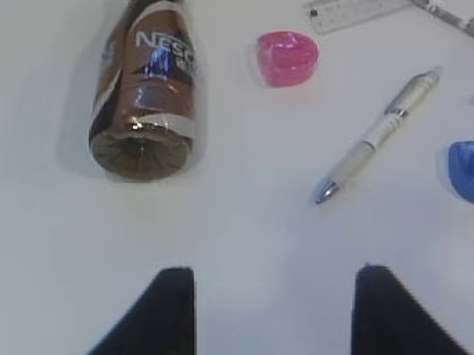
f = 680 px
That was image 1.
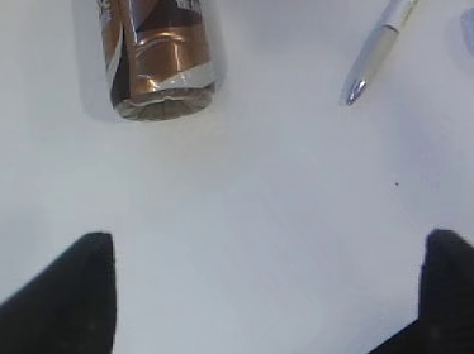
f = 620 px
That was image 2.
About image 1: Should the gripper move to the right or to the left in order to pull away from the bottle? Right.
